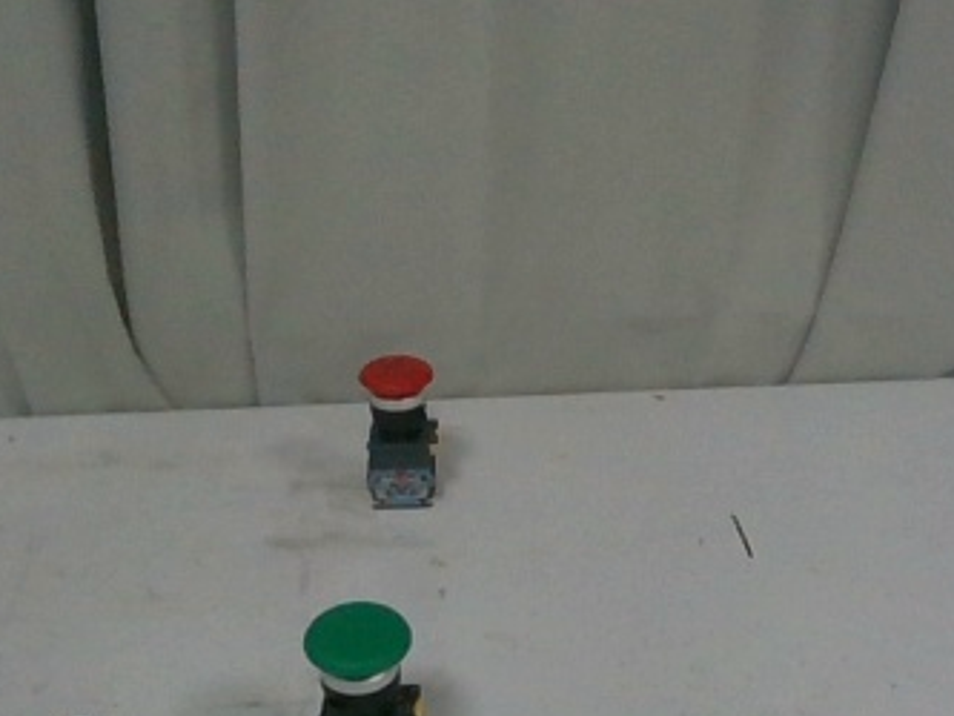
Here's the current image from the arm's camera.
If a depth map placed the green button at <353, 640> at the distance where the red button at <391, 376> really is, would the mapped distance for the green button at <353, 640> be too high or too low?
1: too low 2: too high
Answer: 2
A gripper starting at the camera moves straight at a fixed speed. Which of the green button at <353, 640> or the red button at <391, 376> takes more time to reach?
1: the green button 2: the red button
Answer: 2
